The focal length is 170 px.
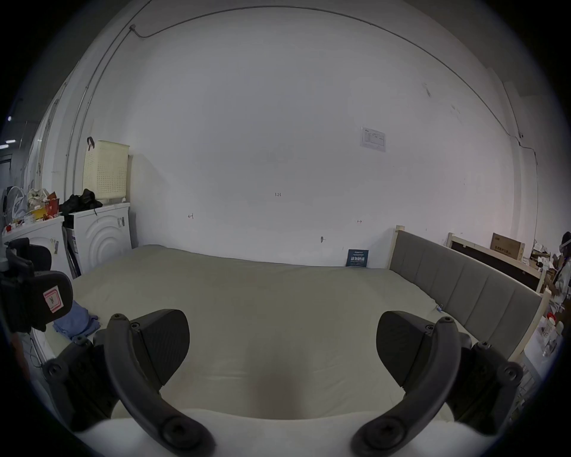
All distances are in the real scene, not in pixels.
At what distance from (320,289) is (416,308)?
1.683ft

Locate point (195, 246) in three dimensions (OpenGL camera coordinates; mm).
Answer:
(-685, -132, -1169)

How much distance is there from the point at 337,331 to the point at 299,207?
80.9 cm

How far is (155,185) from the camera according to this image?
1.07m

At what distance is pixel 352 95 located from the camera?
37.97 inches

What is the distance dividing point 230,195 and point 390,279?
47.91 inches

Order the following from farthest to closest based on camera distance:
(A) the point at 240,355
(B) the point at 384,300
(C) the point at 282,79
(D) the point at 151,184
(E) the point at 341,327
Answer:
(D) the point at 151,184, (C) the point at 282,79, (B) the point at 384,300, (E) the point at 341,327, (A) the point at 240,355

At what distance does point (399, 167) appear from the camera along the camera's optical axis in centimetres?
109.0

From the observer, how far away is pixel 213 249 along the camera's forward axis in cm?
117.6

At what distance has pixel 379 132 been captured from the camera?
1033 millimetres

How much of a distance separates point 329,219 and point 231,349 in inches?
38.69

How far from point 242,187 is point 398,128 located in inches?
52.21

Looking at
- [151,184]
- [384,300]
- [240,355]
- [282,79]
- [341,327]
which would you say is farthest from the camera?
[151,184]

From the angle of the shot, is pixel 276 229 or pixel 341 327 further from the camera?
pixel 276 229

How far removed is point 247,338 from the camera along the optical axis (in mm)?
471

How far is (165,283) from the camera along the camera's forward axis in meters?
0.68

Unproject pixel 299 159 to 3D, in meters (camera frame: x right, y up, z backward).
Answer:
(0.094, 0.462, -1.072)

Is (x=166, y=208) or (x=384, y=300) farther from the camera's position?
(x=166, y=208)

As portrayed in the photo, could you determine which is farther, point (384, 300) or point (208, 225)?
point (208, 225)

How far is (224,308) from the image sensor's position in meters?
0.60

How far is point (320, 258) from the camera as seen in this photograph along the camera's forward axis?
3.975ft

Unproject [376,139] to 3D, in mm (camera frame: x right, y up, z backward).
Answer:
(683, 673, -1045)

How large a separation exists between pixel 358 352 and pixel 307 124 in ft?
4.19
